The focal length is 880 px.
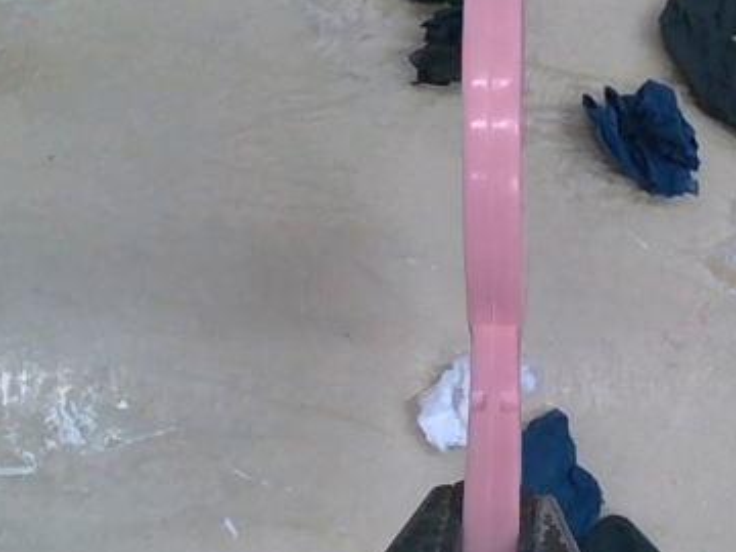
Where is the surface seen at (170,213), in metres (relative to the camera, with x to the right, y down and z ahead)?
(-0.072, -0.023, 0.357)

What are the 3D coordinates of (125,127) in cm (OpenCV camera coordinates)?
(-8.8, -5.5, 36.2)

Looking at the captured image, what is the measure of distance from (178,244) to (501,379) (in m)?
0.23

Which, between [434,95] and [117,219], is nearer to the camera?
[117,219]

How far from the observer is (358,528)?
1.112ft

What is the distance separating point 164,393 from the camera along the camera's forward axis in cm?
34.2

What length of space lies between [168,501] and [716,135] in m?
0.28

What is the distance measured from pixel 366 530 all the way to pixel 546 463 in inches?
2.93

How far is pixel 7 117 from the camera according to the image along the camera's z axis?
35.8 centimetres

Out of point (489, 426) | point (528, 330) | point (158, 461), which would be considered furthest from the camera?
point (528, 330)

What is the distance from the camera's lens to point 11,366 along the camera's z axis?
339mm

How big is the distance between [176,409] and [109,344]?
3.4cm

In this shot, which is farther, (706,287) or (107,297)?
(706,287)

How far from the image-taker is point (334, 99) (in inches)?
14.78

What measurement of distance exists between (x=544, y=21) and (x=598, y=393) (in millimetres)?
167

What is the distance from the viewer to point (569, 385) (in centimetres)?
36.1

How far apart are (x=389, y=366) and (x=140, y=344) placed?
0.09 m

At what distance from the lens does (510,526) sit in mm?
120

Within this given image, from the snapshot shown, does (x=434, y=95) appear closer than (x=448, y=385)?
No

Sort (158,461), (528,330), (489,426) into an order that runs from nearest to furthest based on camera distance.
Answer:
(489,426) < (158,461) < (528,330)

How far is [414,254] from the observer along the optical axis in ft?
1.20

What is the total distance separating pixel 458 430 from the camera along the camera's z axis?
34.0 centimetres

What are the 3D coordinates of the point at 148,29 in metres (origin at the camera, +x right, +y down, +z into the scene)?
(-0.082, -0.094, 0.372)
